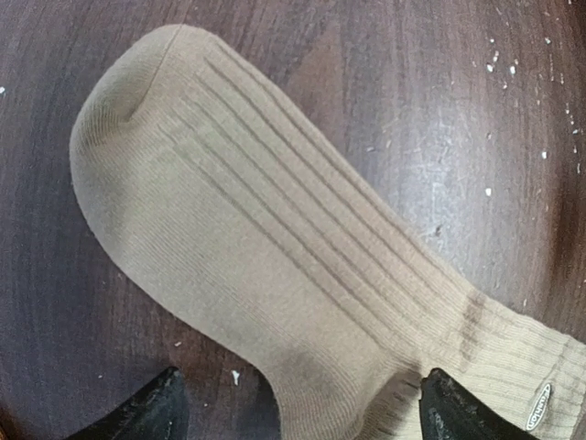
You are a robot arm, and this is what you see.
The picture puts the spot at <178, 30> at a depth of 8.9 cm.
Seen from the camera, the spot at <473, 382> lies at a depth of 10.8 cm.
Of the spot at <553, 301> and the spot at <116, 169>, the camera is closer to the spot at <116, 169>.
